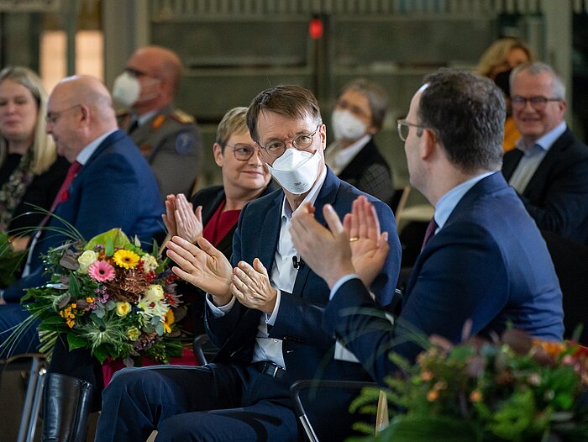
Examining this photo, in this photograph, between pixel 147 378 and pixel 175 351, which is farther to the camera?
pixel 175 351

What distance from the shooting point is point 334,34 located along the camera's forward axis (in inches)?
585

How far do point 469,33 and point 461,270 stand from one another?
10.4 meters

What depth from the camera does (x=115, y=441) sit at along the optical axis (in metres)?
5.96

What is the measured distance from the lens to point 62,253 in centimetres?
710

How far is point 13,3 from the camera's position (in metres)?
14.7

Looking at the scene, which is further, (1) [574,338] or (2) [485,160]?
(2) [485,160]

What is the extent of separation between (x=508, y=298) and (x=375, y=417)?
143cm

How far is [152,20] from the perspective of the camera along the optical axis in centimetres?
1478

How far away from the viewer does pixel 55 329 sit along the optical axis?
703 cm

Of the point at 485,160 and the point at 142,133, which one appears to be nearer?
the point at 485,160

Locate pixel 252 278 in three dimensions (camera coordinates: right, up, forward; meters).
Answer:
(-0.11, -0.16, 5.50)

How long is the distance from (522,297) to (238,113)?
3331 mm

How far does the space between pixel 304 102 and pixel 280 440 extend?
1.08 metres

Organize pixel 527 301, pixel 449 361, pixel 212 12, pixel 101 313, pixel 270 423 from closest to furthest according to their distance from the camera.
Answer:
1. pixel 449 361
2. pixel 527 301
3. pixel 270 423
4. pixel 101 313
5. pixel 212 12

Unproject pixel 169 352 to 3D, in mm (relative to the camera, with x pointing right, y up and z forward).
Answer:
(-443, -467, 7160)

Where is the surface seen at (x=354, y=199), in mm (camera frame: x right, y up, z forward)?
(178, 63, 5961)

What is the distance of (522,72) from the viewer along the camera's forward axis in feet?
32.5

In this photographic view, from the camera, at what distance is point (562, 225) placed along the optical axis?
8859 mm

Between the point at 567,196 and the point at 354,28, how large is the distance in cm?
611

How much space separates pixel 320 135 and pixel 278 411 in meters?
0.89

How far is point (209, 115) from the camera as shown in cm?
1503

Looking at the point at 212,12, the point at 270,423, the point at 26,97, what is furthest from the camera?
the point at 212,12
